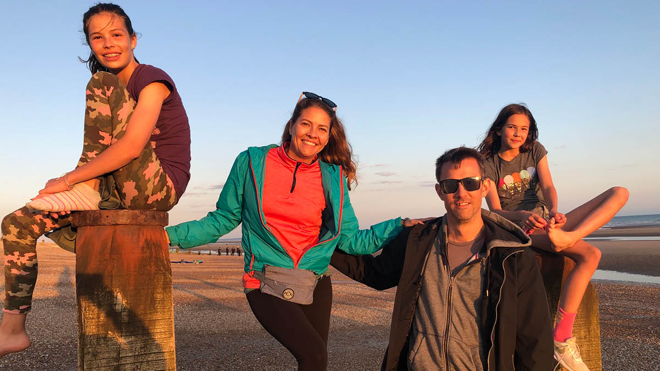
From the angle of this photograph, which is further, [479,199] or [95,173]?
[479,199]

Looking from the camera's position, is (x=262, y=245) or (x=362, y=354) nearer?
(x=262, y=245)

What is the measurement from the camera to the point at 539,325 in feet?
11.2

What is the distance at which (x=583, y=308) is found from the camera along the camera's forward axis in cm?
455

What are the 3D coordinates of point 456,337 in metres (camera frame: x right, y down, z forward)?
(0.94, 1.12, 3.56)

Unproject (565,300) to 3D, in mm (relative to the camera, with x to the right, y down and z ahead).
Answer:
(2137, 1043, 4363)

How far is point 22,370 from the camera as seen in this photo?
703 centimetres

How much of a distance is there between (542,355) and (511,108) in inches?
123

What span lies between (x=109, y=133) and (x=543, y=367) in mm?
3393

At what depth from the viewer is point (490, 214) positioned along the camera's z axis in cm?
399

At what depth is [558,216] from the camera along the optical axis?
13.0 feet

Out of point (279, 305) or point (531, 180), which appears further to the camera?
point (531, 180)

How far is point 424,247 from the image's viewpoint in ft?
12.7

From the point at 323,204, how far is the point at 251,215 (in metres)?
0.61

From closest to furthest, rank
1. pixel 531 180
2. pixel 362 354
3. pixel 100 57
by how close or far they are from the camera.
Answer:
pixel 100 57 → pixel 531 180 → pixel 362 354

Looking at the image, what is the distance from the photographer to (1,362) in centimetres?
736

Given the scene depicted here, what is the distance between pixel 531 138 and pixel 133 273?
450 cm

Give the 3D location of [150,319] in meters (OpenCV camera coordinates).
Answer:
(-1.15, 0.86, 3.08)

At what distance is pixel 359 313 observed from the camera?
13320 millimetres

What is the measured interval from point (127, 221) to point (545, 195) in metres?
4.38

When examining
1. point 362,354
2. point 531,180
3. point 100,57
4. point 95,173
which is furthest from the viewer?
point 362,354

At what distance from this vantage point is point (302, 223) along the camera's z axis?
155 inches

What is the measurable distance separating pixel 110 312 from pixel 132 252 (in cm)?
39
